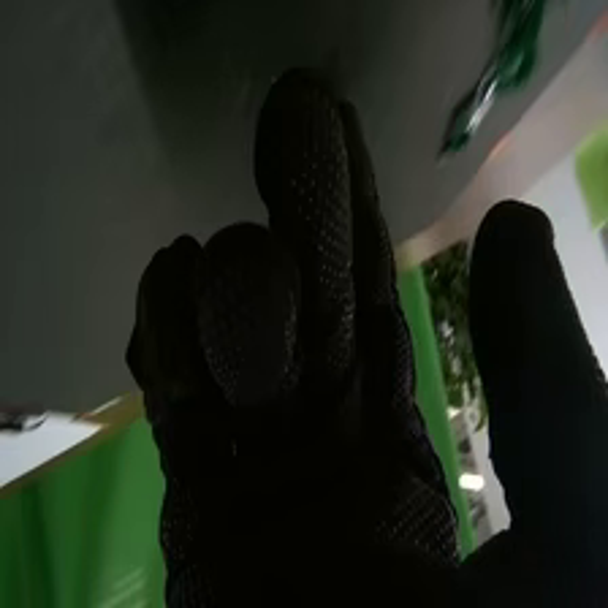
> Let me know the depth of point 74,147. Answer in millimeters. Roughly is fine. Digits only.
108
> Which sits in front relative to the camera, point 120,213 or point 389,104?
point 120,213
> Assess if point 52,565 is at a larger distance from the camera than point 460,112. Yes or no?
Yes.
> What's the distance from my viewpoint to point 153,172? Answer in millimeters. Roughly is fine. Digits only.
131
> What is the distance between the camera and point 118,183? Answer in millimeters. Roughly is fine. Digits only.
126
